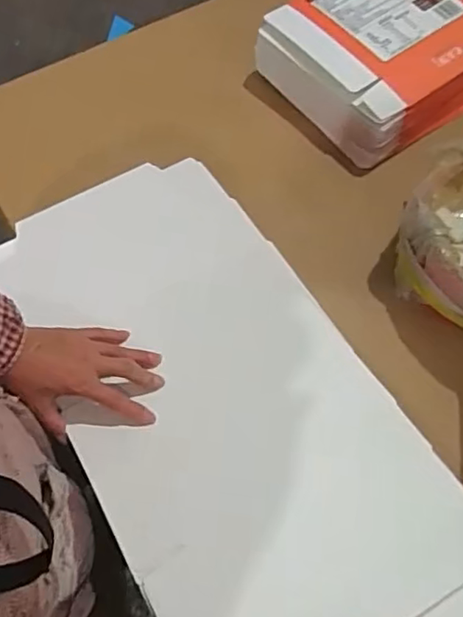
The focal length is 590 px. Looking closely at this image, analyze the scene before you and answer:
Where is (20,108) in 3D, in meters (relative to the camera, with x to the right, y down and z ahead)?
(-0.306, -0.292, 0.806)

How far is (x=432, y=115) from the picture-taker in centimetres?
78.8

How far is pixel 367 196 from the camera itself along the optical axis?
0.765m

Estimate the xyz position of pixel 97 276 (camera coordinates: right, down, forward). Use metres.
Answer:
(-0.157, -0.039, 0.669)

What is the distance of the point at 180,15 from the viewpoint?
86.9 centimetres

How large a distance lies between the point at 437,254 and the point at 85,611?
499 millimetres

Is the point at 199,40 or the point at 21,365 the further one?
the point at 199,40

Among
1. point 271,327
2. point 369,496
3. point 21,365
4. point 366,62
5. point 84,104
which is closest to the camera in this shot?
point 21,365

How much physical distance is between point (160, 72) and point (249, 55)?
0.131 meters

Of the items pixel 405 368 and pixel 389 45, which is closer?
pixel 405 368

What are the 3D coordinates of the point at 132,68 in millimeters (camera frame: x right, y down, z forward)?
(-148, -359, 838)

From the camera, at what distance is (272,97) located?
0.823m

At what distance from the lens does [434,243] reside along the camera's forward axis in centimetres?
61.4

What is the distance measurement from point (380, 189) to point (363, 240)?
0.268ft

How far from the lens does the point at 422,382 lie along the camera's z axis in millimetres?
679

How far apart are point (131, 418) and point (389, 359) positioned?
29.9 cm

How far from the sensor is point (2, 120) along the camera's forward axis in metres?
0.798

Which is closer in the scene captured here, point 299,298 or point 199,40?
point 299,298

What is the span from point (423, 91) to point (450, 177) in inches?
5.25

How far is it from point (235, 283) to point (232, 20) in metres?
0.419

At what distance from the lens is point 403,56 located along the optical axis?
0.759 meters

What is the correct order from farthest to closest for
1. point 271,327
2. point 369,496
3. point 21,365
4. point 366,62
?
point 366,62 → point 271,327 → point 369,496 → point 21,365

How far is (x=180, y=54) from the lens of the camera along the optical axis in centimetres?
84.0
